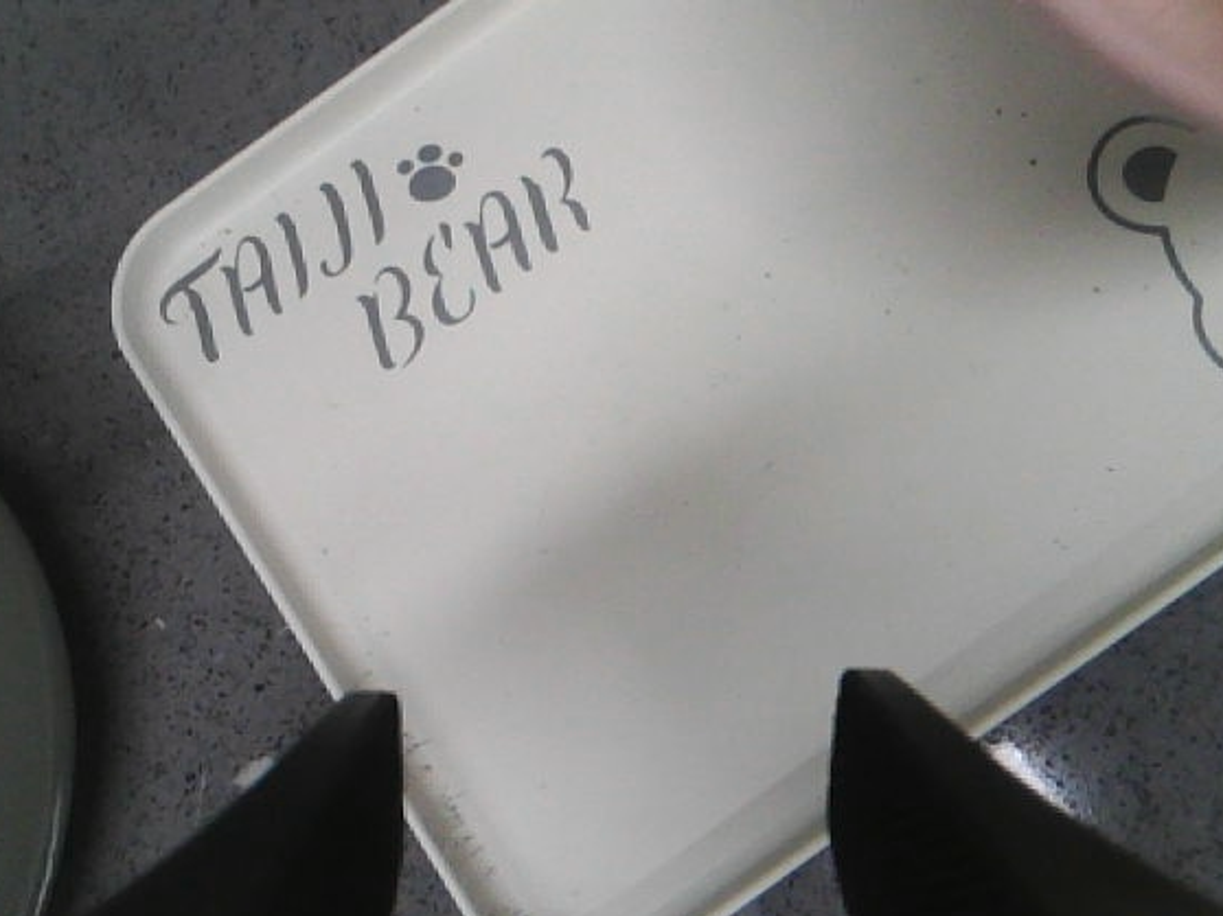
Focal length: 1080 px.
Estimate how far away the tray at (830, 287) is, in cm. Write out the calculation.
Physical size ≈ 27.7 cm
Endpoints: (312, 656), (1114, 85)
Apparent size = √((1114 - 312)² + (656 - 85)²) = 985 px
Distance from the camera = focal length × physical size / apparent size = 1080 × 27.7 / 985 = 30.4 cm
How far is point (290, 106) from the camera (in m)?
0.358
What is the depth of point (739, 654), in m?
0.292
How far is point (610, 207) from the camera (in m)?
0.327
